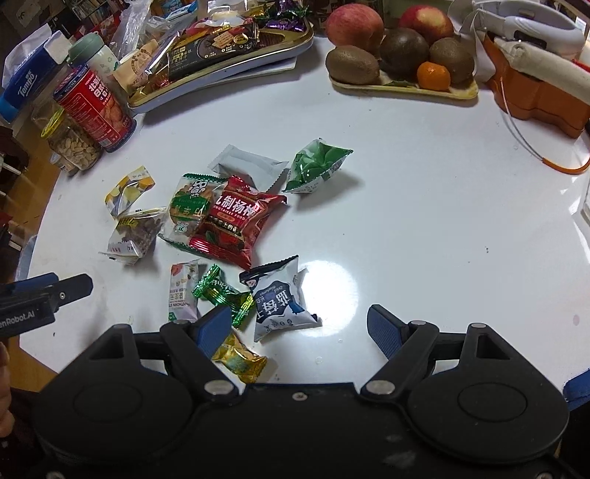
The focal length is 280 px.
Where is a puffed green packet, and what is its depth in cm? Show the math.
Pixel: (316, 165)
Edges: (285, 193), (333, 146)
Apparent size = √((333 - 285)² + (193 - 146)²) = 67 px
True size ≈ 5.8 cm
Depth = focal length · true size / apparent size = 280 · 5.8 / 67 = 24.2 cm
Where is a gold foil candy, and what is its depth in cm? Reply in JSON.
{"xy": [240, 359], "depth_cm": 19.0}
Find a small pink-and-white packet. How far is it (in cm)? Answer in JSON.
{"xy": [183, 290], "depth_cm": 22.2}
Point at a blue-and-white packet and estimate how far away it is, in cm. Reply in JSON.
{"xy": [278, 301], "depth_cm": 19.0}
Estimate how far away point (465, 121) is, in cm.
24.8
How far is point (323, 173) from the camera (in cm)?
21.9
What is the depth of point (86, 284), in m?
0.173
